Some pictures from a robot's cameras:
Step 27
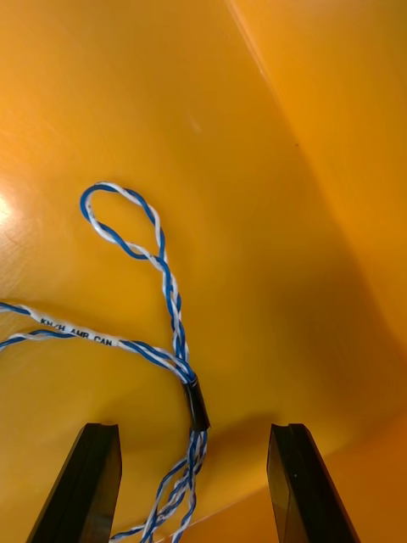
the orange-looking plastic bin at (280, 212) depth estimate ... 0.086 meters.
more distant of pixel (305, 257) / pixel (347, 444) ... Pixel (347, 444).
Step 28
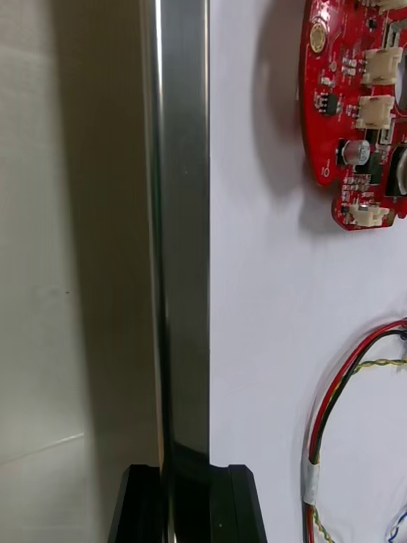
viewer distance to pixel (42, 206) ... 0.089 meters.
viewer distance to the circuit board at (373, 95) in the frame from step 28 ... 0.130 meters.
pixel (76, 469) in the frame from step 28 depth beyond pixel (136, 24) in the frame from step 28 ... 0.021 meters.
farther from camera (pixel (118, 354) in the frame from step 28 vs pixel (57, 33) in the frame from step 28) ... Pixel (118, 354) in the frame from step 28.
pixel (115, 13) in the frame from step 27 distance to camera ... 0.069 meters.
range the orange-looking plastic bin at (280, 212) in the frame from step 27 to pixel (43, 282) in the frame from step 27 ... 0.064 meters.
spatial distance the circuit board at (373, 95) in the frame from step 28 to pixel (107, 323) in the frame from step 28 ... 0.110 meters.
